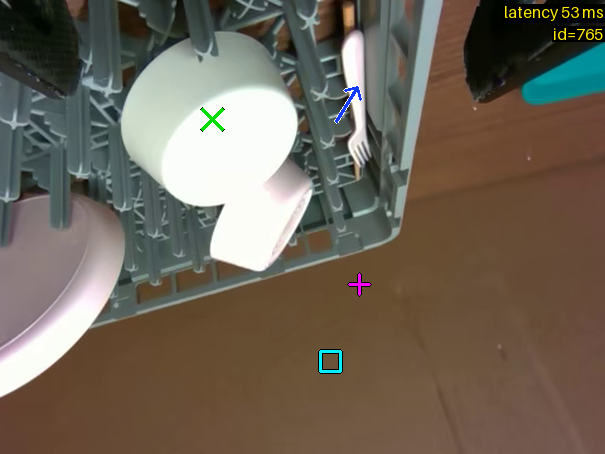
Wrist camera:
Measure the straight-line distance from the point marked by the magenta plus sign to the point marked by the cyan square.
118 mm

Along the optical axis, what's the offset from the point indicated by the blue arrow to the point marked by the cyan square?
234 mm

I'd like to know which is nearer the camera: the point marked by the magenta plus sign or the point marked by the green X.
the point marked by the green X

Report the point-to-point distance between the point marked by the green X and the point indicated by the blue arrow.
141 mm

